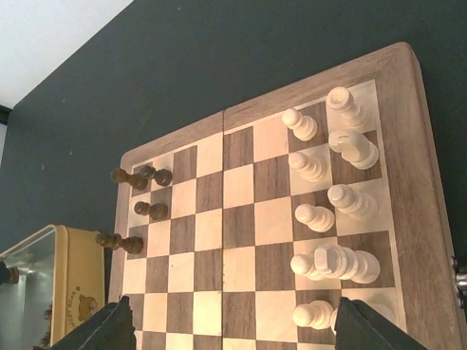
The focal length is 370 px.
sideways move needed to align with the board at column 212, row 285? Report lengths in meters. Measured left/right from the fingertips, the board at column 212, row 285 sits 0.014 meters to the left.
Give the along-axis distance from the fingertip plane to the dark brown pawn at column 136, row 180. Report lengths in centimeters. The fingertips would draw even with the dark brown pawn at column 136, row 180 after a forward move of 24.3 centimeters.
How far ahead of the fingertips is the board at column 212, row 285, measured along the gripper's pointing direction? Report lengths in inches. The along-axis distance from the fingertips to the board at column 212, row 285 works out to 5.7 inches.
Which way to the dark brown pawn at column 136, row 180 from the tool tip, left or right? Compared with the jaws, the dark brown pawn at column 136, row 180 is off to the left.
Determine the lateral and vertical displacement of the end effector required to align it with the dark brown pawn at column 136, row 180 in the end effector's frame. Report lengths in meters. Aligning the claw with the dark brown pawn at column 136, row 180 in the gripper frame takes 0.089 meters to the left and 0.070 meters down.
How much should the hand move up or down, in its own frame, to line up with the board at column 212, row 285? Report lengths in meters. The up/down move of the end effector in its own frame that lines it up with the board at column 212, row 285 is 0.110 meters down.
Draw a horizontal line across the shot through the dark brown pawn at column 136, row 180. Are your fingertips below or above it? In the shot, the fingertips are below the dark brown pawn at column 136, row 180.
